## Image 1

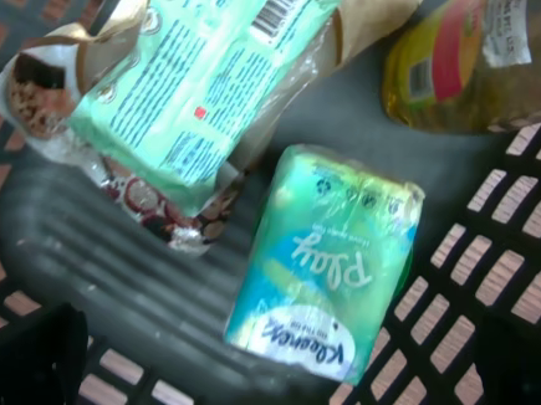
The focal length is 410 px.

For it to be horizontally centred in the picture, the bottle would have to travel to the left.
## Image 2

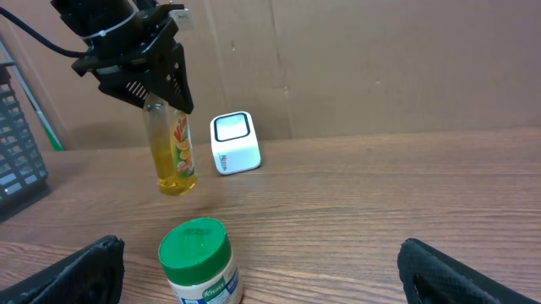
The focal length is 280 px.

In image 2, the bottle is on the left.
